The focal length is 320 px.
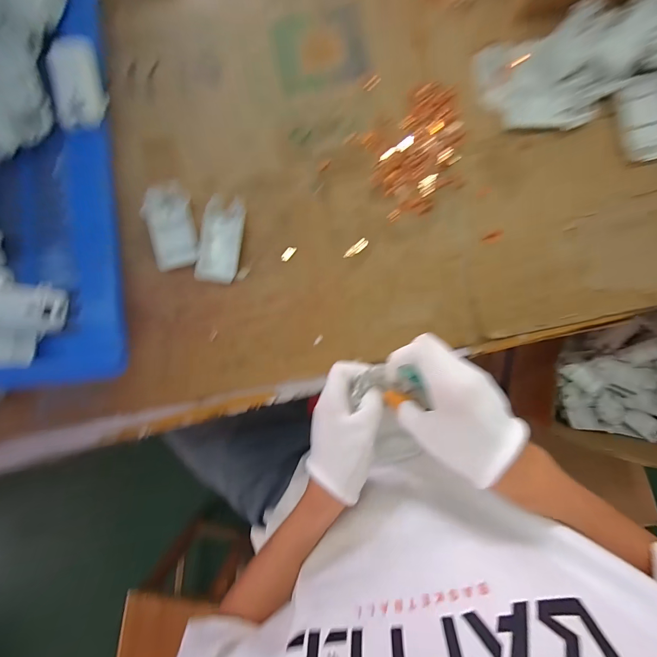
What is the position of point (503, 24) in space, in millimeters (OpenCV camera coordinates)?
(208, -361, 384)

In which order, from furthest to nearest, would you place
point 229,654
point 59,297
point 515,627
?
point 59,297, point 229,654, point 515,627

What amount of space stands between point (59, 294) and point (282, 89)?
0.352 meters

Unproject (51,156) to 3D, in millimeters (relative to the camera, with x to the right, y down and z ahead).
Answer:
(-317, -197, 370)

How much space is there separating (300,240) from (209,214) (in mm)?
112

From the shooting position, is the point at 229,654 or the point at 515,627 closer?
the point at 515,627

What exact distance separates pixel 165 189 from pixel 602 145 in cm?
52.2

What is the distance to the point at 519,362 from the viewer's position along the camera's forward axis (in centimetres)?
64.3

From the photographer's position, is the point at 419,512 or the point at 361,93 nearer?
the point at 419,512

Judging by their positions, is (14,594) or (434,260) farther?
(14,594)

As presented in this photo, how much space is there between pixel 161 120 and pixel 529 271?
19.15 inches

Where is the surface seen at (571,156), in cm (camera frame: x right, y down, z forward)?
(28.8, -20.5, 38.4)

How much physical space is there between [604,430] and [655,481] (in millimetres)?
1124

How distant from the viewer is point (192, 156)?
397 mm

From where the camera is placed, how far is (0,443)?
1.301 feet

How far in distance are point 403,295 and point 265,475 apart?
35.1 cm

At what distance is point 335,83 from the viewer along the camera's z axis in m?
0.396

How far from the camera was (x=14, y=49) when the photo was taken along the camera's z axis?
0.348 meters

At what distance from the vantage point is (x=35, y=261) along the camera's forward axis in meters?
0.359

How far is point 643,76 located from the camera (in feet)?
1.218

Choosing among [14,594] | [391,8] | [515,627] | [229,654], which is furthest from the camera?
[14,594]

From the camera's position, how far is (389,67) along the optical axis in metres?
0.392

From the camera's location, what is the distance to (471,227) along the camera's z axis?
0.387m
